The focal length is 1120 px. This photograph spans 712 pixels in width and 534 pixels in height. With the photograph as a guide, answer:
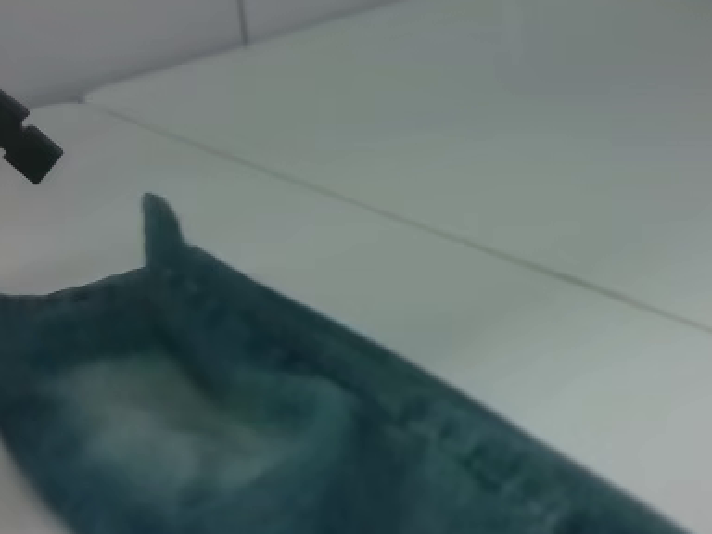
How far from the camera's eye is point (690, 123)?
0.819 metres

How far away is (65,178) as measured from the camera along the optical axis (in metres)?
0.849

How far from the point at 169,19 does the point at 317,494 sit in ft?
2.377

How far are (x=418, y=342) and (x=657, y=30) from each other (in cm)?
61.2

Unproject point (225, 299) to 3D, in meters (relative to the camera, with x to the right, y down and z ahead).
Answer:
(-0.065, 0.016, 0.559)

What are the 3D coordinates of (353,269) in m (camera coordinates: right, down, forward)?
(-0.002, 0.002, 0.643)

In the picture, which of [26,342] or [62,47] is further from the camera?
[62,47]

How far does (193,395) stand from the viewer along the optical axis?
1.649 ft

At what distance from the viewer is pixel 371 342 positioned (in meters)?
0.545

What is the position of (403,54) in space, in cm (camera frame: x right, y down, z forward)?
(4.5, -20.1, 106.2)

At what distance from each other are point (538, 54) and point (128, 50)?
37.4cm

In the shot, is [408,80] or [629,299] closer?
[629,299]

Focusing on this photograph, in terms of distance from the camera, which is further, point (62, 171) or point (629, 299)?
point (62, 171)

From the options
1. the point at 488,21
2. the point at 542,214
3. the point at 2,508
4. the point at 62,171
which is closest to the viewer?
the point at 2,508

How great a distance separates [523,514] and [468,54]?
2.268ft

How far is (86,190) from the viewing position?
82.5 centimetres

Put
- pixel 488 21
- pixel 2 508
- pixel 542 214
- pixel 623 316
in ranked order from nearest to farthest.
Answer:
1. pixel 2 508
2. pixel 623 316
3. pixel 542 214
4. pixel 488 21

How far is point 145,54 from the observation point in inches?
41.39

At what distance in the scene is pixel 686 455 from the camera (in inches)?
17.95

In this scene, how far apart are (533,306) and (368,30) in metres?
0.634

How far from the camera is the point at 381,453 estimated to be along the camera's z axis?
1.490 feet

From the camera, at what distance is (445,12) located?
3.930 ft

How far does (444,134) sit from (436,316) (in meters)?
0.291
